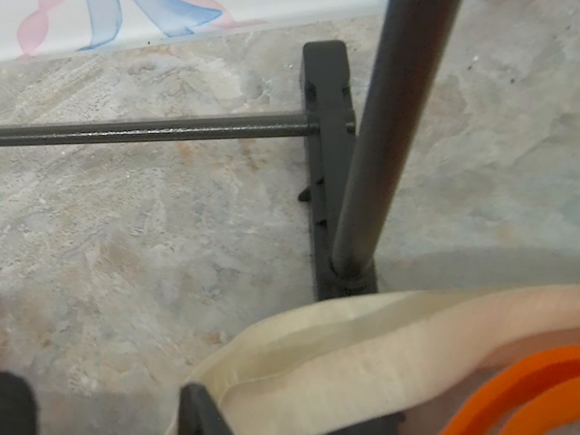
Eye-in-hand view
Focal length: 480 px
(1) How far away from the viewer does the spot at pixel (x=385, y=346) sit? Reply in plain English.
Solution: Maybe 23.3 centimetres.
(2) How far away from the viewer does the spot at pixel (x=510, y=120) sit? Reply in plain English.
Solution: Maybe 35.0 centimetres.
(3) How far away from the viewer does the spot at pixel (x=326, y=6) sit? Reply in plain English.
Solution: Maybe 41.1 centimetres.
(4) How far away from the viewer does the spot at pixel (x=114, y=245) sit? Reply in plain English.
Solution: Maybe 29.3 centimetres.
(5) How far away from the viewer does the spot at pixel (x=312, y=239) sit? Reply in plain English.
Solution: Maybe 29.9 centimetres.
